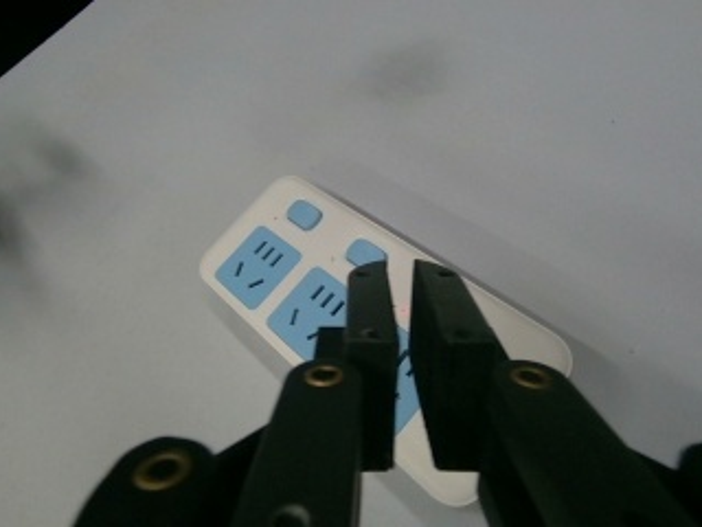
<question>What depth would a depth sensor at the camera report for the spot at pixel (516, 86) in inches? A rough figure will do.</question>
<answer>10</answer>
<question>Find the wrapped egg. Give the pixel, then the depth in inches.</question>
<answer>Not in the image.</answer>
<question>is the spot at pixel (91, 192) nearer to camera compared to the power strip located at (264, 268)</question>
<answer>Nope.</answer>
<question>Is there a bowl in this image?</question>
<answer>Nope.</answer>
